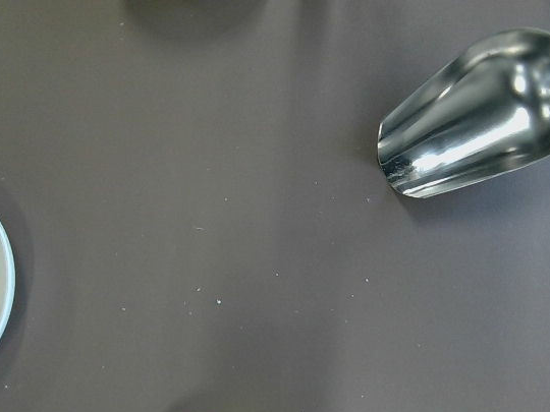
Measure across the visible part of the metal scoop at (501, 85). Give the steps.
True size ≈ 9.6 cm
Edges: (483, 40), (532, 163)
Size in pixels = √((532 - 483)² + (163 - 40)²) = 132 px
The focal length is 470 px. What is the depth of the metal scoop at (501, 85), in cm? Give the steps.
Depth = focal length × true size / size in pixels = 470 × 9.6 / 132 = 34.2 cm
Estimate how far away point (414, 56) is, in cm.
38.3
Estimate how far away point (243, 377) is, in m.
0.370
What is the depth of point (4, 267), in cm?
39.5
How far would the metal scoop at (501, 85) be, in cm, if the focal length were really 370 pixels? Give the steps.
Depth = focal length × true size / size in pixels = 370 × 9.6 / 132 = 26.9 cm
